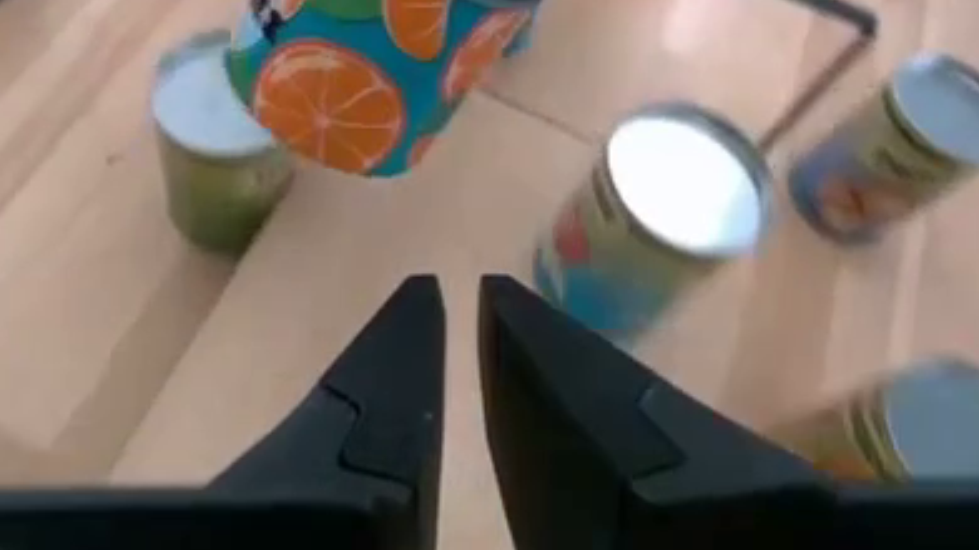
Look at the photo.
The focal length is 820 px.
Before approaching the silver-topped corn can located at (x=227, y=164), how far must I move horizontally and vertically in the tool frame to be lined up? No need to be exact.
Left 8 cm, down 6 cm.
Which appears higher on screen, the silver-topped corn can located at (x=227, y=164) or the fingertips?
The silver-topped corn can located at (x=227, y=164).
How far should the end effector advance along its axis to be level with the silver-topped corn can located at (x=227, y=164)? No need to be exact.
~24 cm.
